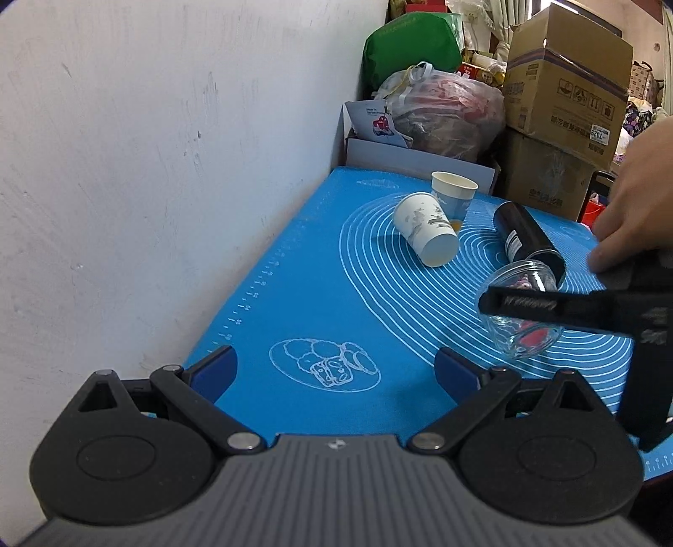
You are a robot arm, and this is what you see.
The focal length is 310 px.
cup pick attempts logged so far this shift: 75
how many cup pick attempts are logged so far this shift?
75 attempts
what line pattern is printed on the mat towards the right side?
concentric white rings
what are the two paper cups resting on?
They're on the mat that covers the table.
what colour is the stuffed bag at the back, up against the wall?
The bag at the back against the wall is green.
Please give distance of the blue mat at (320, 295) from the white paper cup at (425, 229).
14.0 cm
